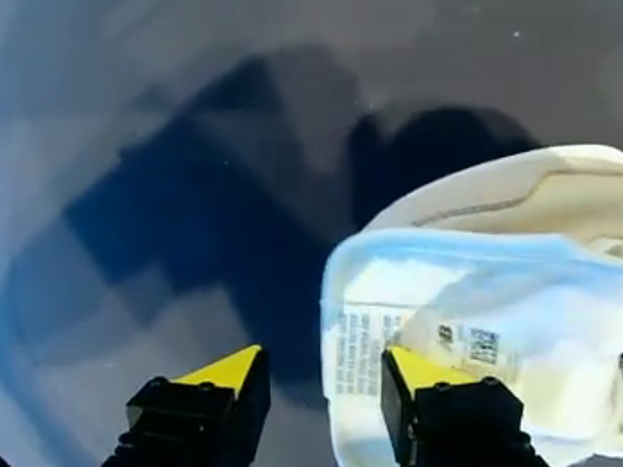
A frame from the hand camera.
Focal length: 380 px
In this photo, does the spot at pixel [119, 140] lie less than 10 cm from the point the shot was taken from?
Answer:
no
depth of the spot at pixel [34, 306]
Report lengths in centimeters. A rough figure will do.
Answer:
Roughly 25 cm from the viewpoint.
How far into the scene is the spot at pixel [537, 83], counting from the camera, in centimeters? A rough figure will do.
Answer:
Estimated at 14 cm.
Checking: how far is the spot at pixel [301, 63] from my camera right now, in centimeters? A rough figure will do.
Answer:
The camera is 17 cm from the spot at pixel [301, 63].
